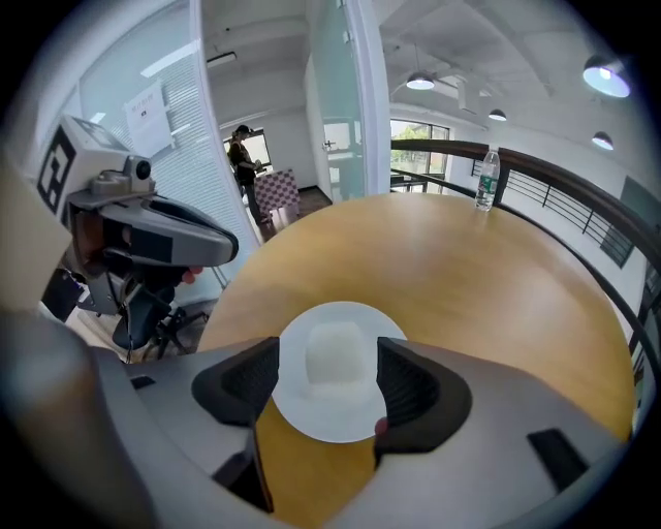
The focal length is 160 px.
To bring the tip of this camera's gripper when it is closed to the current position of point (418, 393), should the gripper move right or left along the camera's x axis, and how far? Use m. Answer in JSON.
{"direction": "right", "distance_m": 0.044}

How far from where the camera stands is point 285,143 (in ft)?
9.57

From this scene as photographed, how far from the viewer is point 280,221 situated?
2.55m

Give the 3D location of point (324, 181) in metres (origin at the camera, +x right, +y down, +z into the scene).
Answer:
(-0.082, -1.628, 2.968)

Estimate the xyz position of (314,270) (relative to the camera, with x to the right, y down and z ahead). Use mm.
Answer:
(-26, 16, 280)

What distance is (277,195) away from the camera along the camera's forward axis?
7.452ft

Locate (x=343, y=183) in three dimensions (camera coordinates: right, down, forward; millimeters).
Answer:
(141, -758, 1421)

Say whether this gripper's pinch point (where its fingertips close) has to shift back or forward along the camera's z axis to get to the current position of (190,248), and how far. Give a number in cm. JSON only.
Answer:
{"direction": "back", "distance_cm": 1.9}

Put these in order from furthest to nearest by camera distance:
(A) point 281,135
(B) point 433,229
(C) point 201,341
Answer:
(A) point 281,135 > (B) point 433,229 > (C) point 201,341

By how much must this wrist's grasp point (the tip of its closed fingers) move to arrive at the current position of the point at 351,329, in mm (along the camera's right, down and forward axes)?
(34, 28, 70)

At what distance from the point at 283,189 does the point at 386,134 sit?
5.928 ft

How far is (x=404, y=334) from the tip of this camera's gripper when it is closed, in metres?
0.12

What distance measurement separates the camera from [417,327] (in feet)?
0.55

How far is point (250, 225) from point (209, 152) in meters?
0.54

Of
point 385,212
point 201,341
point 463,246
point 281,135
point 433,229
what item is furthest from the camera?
point 281,135

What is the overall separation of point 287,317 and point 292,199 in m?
2.50

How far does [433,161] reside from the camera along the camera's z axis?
433.1cm

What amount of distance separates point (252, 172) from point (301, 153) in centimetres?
173.1

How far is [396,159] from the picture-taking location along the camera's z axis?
13.454 ft

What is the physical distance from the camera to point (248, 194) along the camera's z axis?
2.16 metres

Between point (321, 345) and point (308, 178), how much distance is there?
4.05 meters

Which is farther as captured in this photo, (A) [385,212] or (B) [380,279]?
(A) [385,212]

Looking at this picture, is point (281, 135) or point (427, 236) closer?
point (427, 236)

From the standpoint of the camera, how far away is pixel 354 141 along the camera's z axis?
94.8cm

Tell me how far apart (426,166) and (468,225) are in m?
6.02

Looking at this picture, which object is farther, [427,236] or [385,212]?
[385,212]

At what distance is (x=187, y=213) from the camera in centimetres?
11.3
